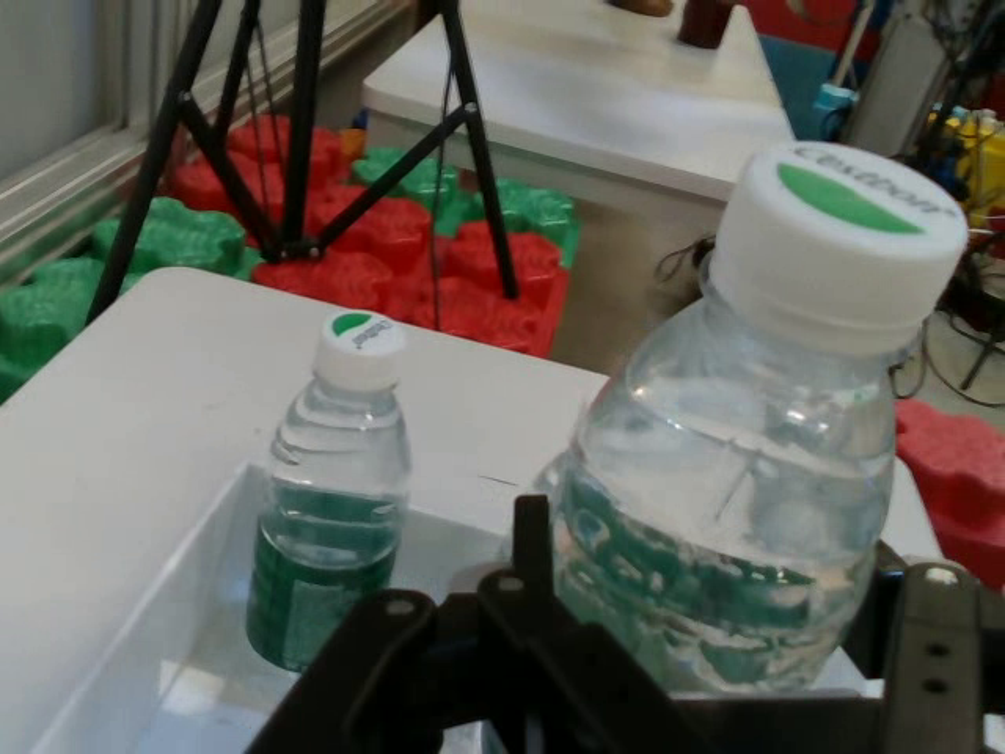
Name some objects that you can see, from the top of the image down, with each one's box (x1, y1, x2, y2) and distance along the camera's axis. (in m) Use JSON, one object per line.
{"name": "black tripod", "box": [88, 0, 518, 322], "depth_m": 0.879}
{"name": "white table", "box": [364, 0, 793, 228], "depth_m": 1.326}
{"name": "red plastic block", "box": [228, 116, 347, 187], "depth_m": 1.097}
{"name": "green plastic block", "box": [353, 148, 459, 214], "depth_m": 1.089}
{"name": "red plastic block", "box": [171, 152, 284, 223], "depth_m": 0.961}
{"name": "green plastic block", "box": [468, 179, 579, 269], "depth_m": 1.106}
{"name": "red plastic block", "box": [308, 185, 432, 275], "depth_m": 0.982}
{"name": "green plastic block", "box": [93, 198, 245, 275], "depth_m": 0.883}
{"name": "red plastic block", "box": [443, 221, 561, 308], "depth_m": 0.967}
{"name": "green plastic block", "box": [234, 247, 262, 281], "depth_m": 0.905}
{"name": "red plastic block", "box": [251, 253, 394, 311], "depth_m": 0.890}
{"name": "green plastic block", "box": [30, 256, 104, 295], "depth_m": 0.795}
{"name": "white table", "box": [0, 269, 937, 751], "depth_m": 0.555}
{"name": "green plastic block", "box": [0, 284, 94, 369], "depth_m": 0.735}
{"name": "green plastic block", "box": [0, 355, 36, 404], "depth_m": 0.745}
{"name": "red plastic block", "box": [897, 401, 1005, 587], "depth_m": 0.852}
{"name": "white plastic bin", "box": [36, 465, 501, 754], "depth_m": 0.434}

